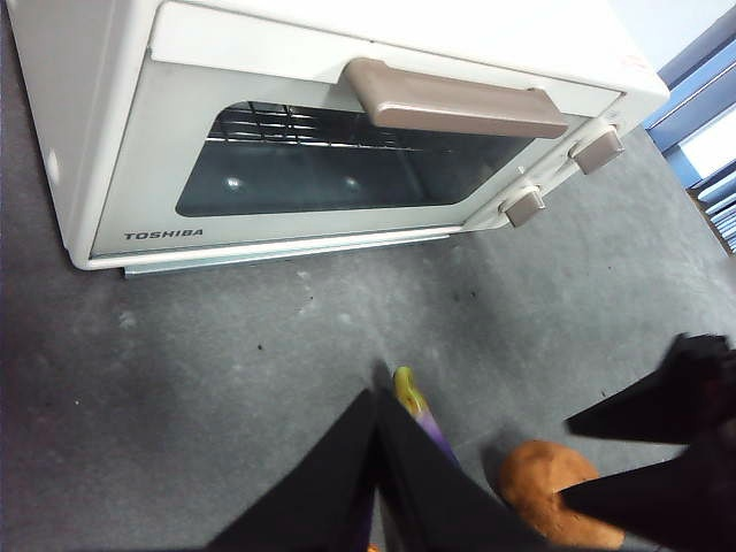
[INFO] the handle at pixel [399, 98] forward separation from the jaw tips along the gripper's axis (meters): 0.118
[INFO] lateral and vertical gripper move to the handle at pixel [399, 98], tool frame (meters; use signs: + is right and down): (0.008, -0.064)
